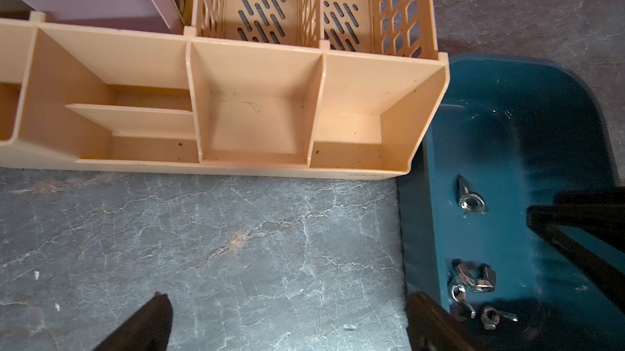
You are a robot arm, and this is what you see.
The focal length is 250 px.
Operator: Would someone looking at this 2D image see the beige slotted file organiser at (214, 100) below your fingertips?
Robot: no
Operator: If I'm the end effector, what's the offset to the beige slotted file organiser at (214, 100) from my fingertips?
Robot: left by 2.4 inches, up by 1.7 inches and forward by 5.5 inches
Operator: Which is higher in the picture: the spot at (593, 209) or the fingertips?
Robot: the spot at (593, 209)
